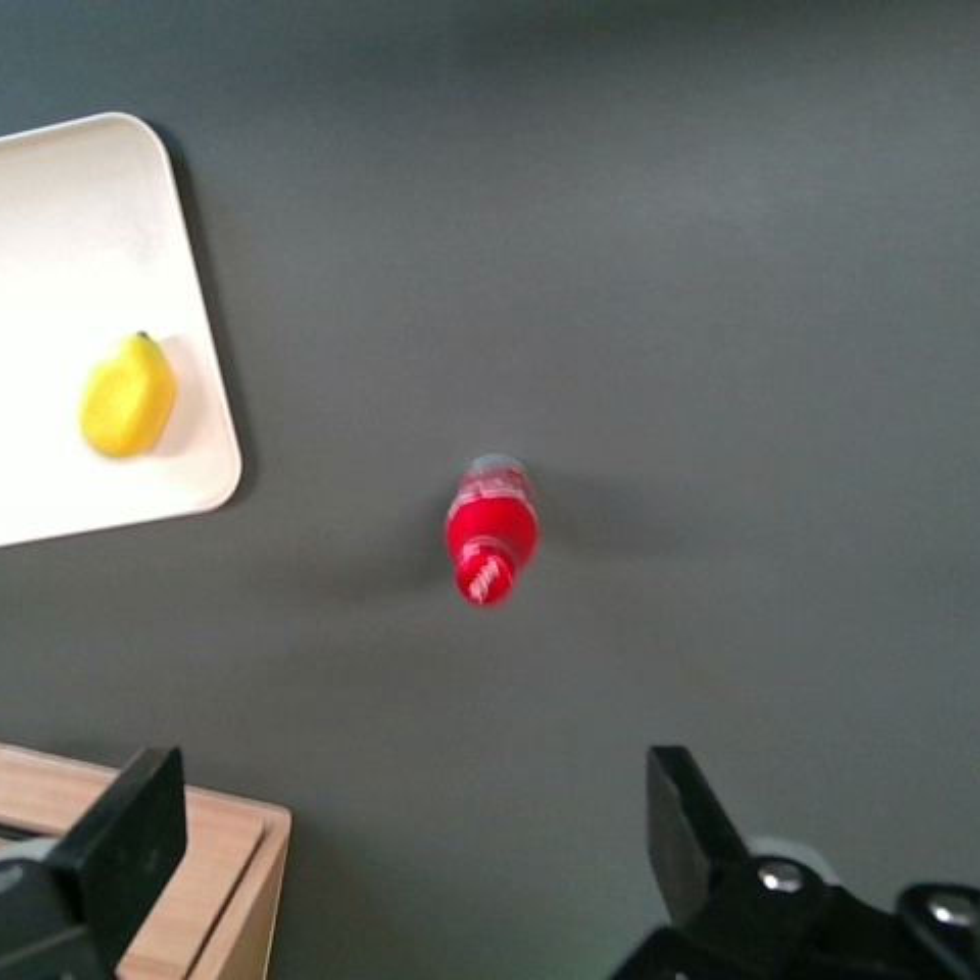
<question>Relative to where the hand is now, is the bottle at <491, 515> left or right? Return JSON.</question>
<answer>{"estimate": "right"}</answer>
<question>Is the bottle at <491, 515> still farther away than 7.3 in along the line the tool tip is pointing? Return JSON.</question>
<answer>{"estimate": true}</answer>
